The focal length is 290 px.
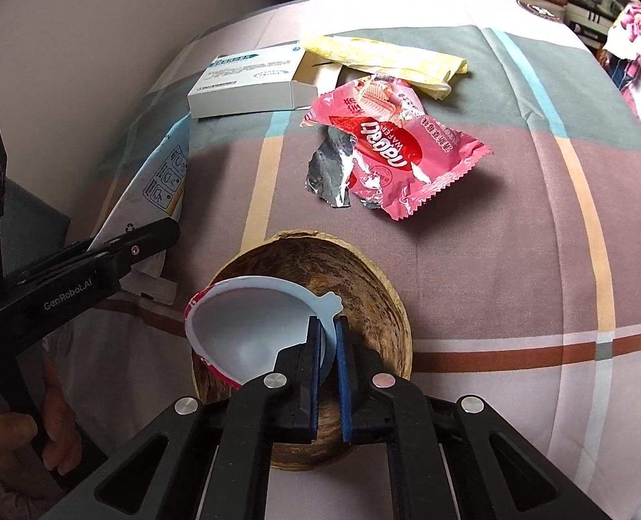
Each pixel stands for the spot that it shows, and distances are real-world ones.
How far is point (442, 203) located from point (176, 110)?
288 millimetres

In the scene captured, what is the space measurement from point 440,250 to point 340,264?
0.178 ft

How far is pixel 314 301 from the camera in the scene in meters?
0.118

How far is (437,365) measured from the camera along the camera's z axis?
0.393 feet

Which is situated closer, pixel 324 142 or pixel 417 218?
pixel 417 218

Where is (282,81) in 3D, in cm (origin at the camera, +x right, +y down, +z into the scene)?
(-2.9, -13.4, 18.4)

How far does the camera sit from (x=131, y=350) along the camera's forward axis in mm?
169

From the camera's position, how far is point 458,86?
16.6 centimetres

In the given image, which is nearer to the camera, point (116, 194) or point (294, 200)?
point (294, 200)

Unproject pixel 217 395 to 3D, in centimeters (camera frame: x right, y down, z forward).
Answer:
(-5.1, 6.7, 12.4)

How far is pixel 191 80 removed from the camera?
275mm

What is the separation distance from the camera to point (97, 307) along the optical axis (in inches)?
7.67

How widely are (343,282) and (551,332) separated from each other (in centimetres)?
11.1

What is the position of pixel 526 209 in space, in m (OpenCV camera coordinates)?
(0.116, -0.028, 0.128)

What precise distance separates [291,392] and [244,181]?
0.149 metres

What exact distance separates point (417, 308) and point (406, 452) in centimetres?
8.7

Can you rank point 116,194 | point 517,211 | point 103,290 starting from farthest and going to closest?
1. point 116,194
2. point 517,211
3. point 103,290

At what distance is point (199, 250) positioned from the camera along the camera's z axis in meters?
0.178

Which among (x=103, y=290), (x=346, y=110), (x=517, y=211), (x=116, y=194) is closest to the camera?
(x=103, y=290)

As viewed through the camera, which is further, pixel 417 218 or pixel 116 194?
pixel 116 194

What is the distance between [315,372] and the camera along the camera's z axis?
0.086 m

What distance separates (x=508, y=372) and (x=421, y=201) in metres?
0.094

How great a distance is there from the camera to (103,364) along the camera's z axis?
17.4 cm
